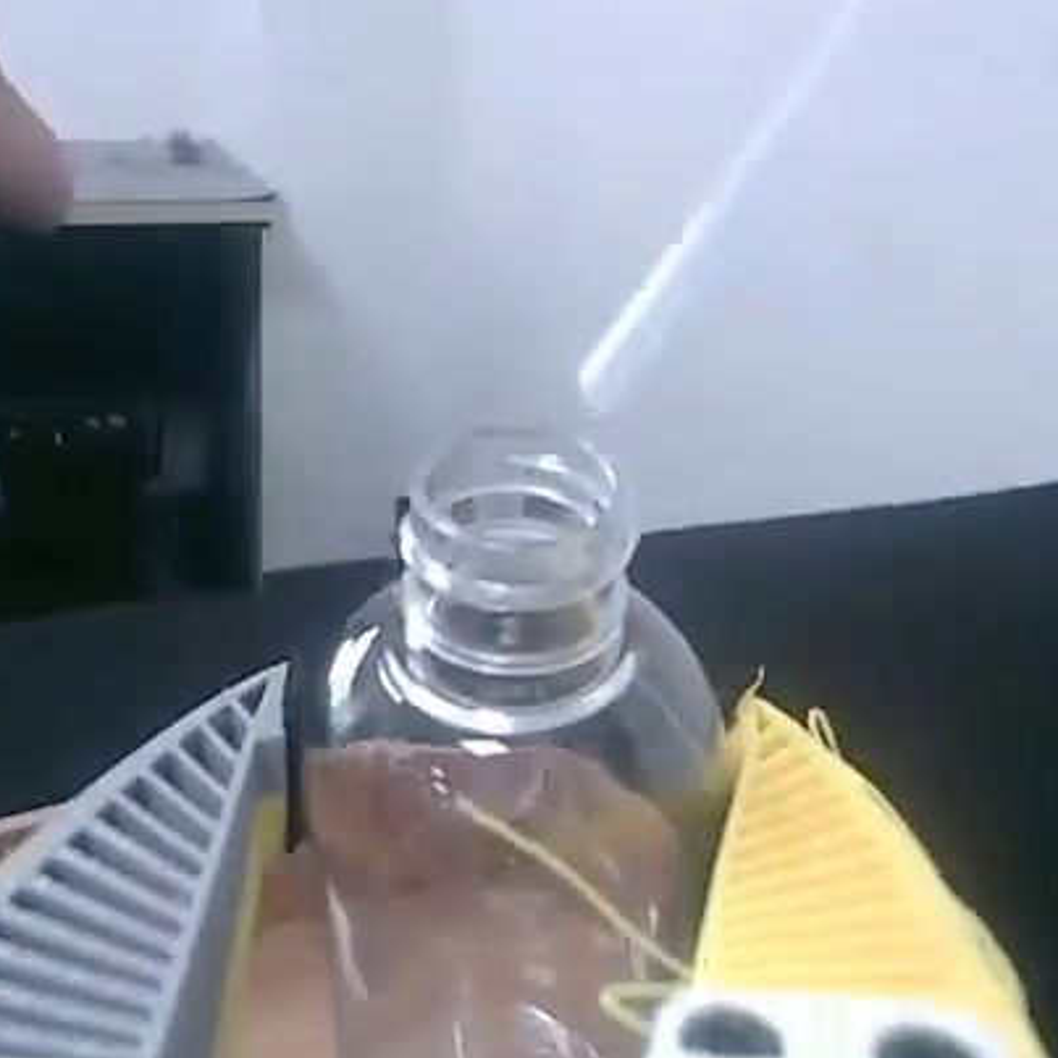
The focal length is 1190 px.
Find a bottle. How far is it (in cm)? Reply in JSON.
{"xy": [515, 720], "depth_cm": 11.1}
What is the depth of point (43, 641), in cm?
46.4
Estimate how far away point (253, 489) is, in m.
1.820
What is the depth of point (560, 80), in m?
1.335
